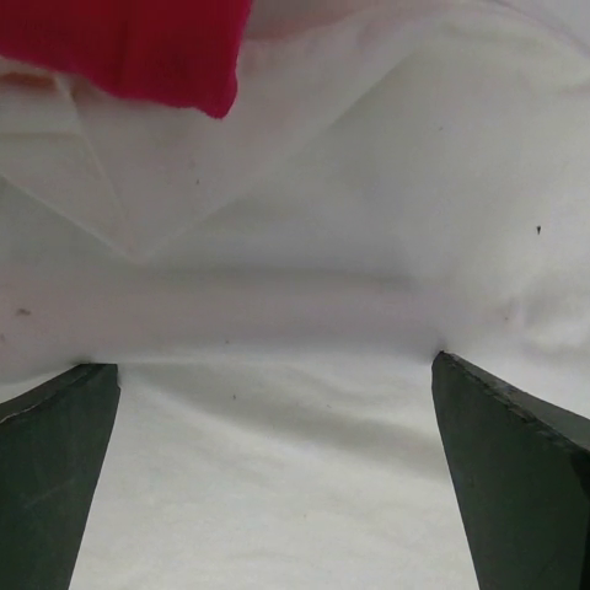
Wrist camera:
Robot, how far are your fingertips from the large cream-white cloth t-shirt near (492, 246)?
Roughly 2.7 in.

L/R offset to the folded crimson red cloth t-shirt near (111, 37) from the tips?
0.9 in left or so.

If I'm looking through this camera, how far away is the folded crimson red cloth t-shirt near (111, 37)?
Approximately 3.1 in.

